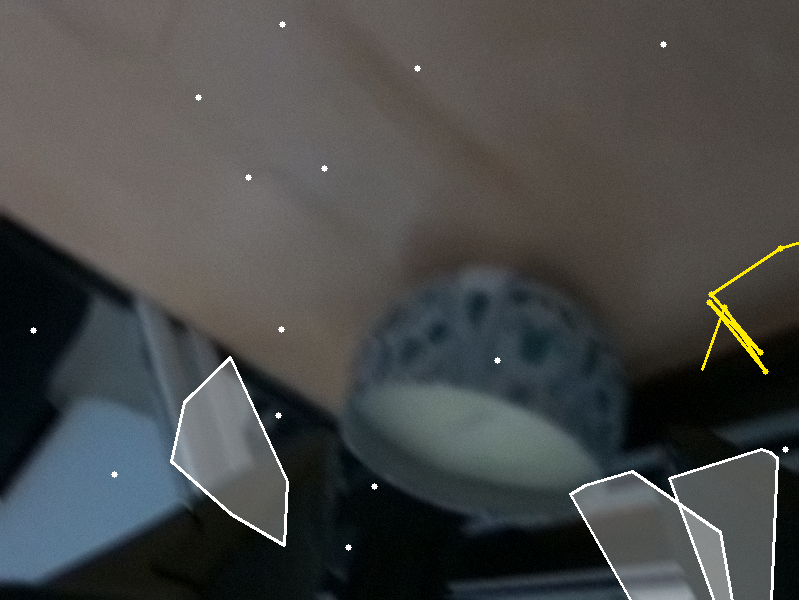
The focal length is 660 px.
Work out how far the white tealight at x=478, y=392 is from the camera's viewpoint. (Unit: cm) 11.4
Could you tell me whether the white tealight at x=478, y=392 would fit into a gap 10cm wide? yes
